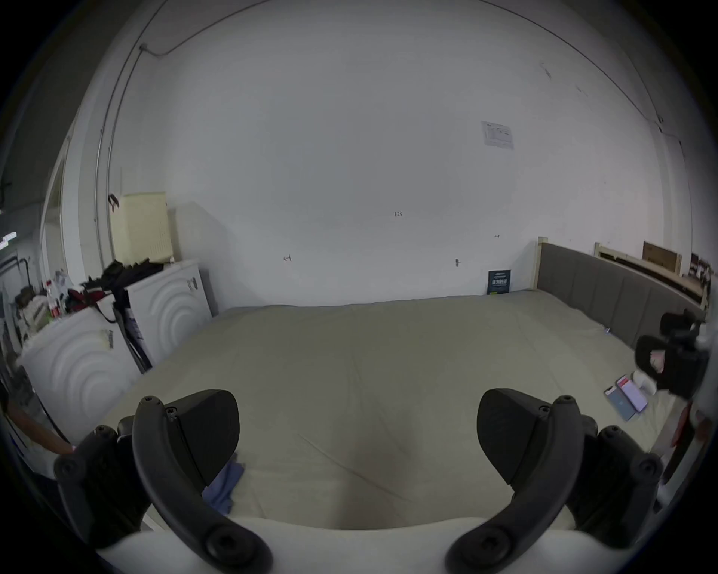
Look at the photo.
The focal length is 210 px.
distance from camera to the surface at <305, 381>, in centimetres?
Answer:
59 centimetres
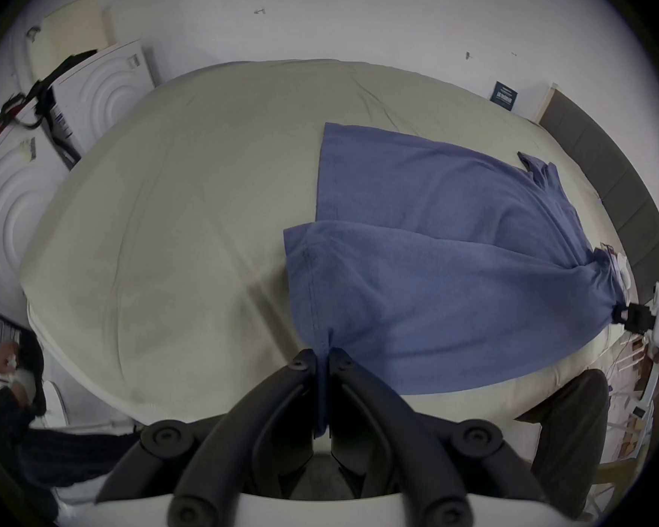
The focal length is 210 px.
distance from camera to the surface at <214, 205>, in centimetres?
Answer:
21 centimetres
